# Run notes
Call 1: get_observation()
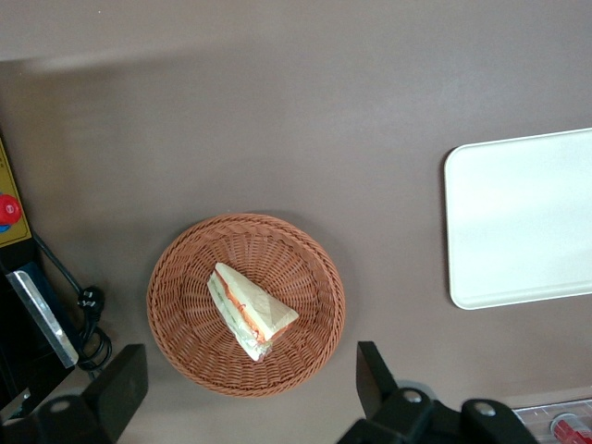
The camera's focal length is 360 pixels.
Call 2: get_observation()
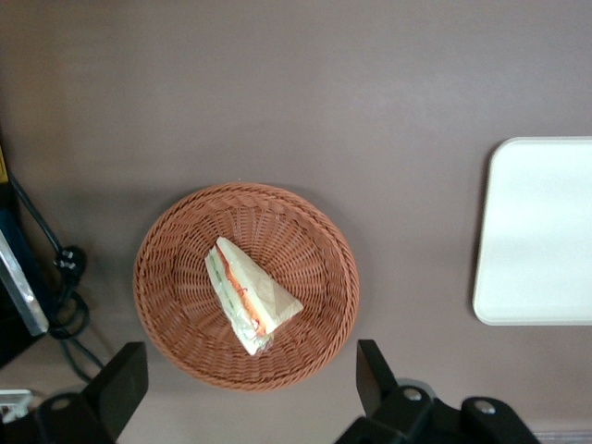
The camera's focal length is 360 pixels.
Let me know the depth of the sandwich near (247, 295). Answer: Estimated at 17 inches.
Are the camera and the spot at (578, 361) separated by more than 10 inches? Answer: yes
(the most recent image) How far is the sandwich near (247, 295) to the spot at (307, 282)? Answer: Straight line: 4 inches.
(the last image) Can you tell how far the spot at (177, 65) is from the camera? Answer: Its depth is about 18 inches.
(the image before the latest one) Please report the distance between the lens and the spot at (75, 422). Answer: About 4 inches.
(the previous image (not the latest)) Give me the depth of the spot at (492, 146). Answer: Its depth is about 21 inches.
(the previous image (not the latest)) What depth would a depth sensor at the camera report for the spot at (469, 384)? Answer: 25 inches.
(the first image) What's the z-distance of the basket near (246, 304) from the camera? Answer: It's roughly 19 inches from the lens.
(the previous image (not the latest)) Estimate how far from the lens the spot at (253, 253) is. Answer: It's 22 inches away.
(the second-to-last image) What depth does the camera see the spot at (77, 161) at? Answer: Around 21 inches.
